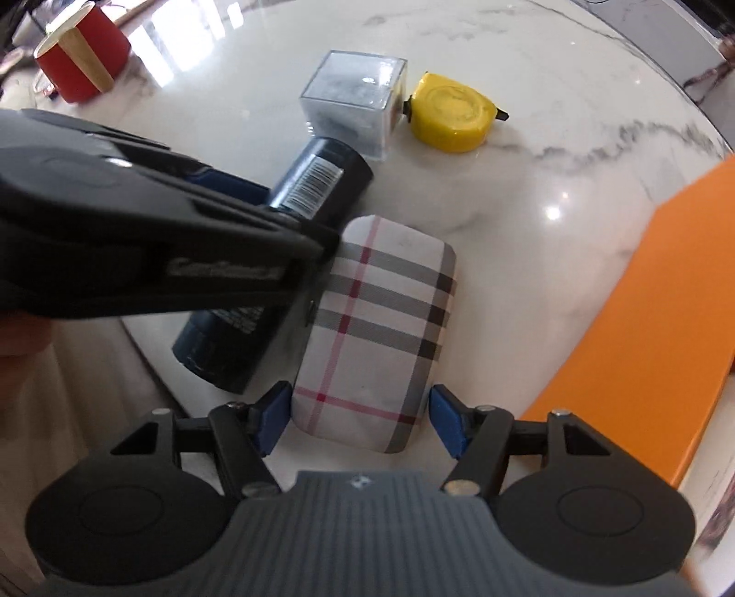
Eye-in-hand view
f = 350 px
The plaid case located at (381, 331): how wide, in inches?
2.0 inches

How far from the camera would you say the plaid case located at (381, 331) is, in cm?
12.6 centimeters

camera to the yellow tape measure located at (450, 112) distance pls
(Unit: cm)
16.3 centimeters

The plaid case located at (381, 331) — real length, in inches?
3.4 inches

